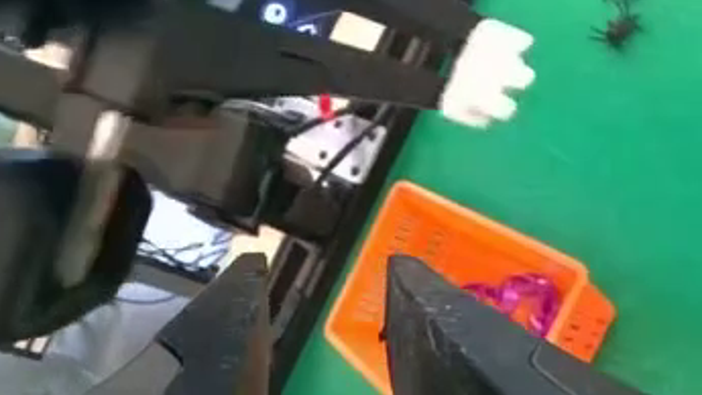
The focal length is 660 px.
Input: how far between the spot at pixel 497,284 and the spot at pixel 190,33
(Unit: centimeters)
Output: 31.3
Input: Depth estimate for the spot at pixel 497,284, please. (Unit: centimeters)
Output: 41.3
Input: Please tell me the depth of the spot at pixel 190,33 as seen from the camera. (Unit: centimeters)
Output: 13.7
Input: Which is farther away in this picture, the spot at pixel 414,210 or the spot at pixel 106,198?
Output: spot at pixel 414,210
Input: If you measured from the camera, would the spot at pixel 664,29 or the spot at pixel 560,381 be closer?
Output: spot at pixel 560,381
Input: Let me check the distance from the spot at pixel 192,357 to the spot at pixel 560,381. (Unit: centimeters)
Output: 3.8
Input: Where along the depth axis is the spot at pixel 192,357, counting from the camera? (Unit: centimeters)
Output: 7.0
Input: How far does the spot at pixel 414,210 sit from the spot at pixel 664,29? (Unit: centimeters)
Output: 17.7
